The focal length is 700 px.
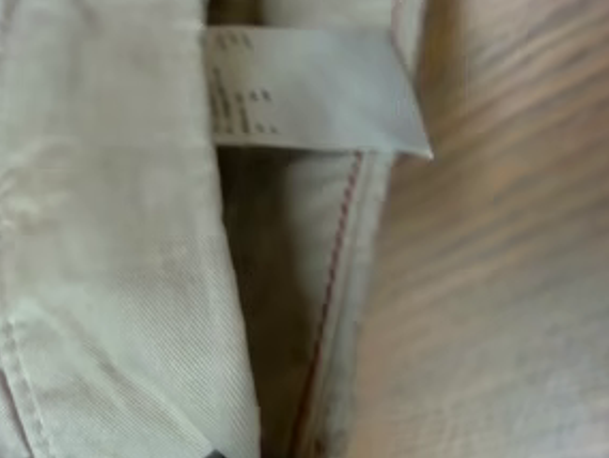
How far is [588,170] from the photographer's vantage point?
9.73 inches

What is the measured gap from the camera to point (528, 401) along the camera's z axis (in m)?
0.272

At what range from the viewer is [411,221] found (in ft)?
0.877

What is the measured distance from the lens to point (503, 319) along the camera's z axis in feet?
0.875

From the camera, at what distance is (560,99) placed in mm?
244

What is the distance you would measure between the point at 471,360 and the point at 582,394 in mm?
41

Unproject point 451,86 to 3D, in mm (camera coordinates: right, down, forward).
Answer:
(52, -50, 252)

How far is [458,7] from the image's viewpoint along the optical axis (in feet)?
0.803

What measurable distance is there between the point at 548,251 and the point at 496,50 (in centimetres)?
7.4

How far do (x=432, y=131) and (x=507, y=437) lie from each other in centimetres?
12.4

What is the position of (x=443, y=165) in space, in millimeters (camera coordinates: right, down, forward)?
(50, -23, 259)

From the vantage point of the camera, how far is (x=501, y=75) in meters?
0.247

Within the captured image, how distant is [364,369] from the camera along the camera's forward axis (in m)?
0.287

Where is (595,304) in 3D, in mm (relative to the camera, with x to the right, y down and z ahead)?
(104, 27, 257)

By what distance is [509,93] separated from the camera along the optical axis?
248 millimetres
